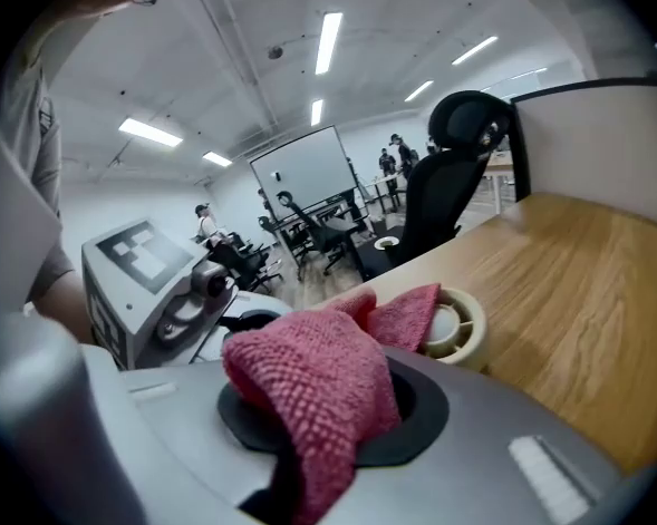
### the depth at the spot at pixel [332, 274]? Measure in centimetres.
Roughly 222.7 cm.

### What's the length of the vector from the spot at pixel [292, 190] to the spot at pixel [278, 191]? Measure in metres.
Straight line: 0.196 m.

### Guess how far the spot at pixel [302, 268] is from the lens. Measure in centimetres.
Maybe 289.4 cm.

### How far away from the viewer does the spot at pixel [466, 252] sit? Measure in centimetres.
Maybe 20.2 cm.

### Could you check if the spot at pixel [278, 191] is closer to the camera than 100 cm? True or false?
false

